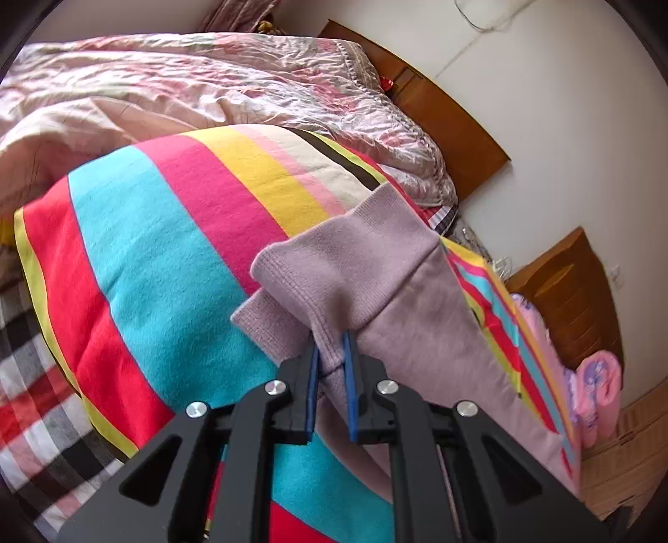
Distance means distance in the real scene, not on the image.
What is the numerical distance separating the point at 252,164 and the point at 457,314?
197 millimetres

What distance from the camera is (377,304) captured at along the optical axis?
138mm

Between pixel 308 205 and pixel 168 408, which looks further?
pixel 308 205

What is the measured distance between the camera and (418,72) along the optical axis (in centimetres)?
112.8

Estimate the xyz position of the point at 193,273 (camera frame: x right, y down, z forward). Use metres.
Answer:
(-0.068, -0.001, 0.114)

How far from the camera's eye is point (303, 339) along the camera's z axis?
4.73 inches

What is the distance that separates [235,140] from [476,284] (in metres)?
0.409

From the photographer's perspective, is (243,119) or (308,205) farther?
(243,119)

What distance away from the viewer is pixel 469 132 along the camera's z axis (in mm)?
1169

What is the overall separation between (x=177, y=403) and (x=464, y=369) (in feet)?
0.646

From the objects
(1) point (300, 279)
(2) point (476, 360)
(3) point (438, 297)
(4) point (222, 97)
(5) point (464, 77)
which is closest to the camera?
(1) point (300, 279)

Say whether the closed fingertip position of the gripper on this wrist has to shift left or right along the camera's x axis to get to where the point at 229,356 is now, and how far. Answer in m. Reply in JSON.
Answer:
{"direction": "left", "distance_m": 0.048}

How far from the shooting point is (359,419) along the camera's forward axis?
0.068 metres

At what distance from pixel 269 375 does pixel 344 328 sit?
43mm

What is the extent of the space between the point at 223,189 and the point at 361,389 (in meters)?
0.139

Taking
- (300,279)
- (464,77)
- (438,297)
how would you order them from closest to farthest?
1. (300,279)
2. (438,297)
3. (464,77)

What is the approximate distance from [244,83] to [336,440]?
91.6cm

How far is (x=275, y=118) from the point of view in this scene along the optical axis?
1.338 feet

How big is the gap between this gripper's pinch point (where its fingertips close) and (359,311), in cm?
2.1

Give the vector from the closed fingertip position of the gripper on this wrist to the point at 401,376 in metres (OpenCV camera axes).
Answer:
(0.039, 0.022, 0.002)

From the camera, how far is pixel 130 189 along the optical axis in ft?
0.390

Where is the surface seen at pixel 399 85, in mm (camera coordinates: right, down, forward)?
(405, -1148, 1219)

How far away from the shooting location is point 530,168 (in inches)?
43.23

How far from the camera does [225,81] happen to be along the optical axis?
22.40 inches

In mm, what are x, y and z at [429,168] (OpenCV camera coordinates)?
(468, -516, 1119)

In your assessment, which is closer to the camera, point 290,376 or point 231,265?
point 290,376

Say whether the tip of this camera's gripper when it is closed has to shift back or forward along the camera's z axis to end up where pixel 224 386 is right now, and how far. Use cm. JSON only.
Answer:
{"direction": "back", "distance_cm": 2.6}
